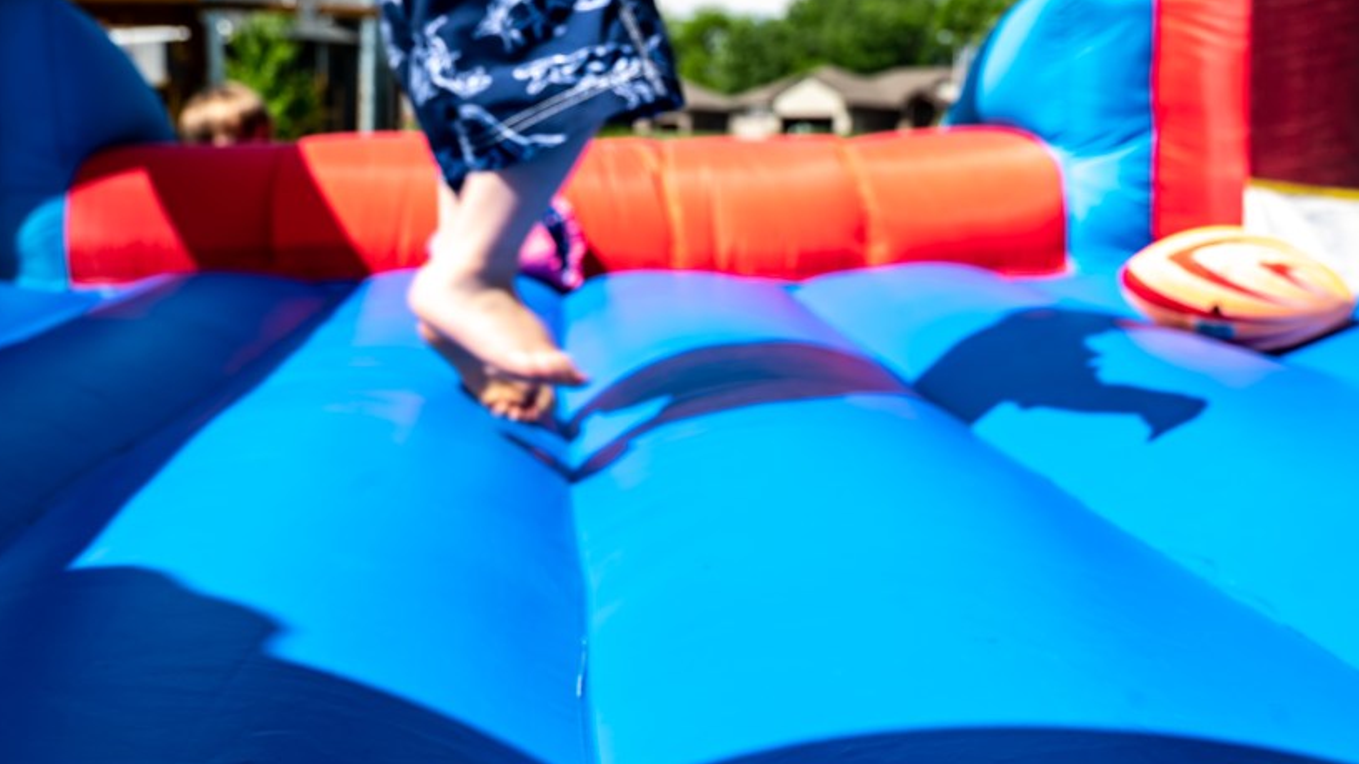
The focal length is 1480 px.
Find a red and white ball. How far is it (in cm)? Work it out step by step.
Location: (1238, 288)
Edges: (1121, 272), (1353, 307)
Size in pixels = √((1353 − 1121)² + (307 − 272)²) = 235 px
Actual size ≈ 22.9 cm
Distance = focal length × actual size ÷ size in pixels = 1480 × 22.9 ÷ 235 = 144.2 cm
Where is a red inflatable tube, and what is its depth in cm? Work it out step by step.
Location: (605, 190)
Edges: (65, 218), (1061, 198)
Size in pixels = √((1061 − 65)² + (218 − 198)²) = 996 px
Actual size ≈ 137.2 cm
Distance = focal length × actual size ÷ size in pixels = 1480 × 137.2 ÷ 996 = 203.9 cm
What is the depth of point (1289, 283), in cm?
143.2
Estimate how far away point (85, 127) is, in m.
2.083
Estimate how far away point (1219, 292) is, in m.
1.439
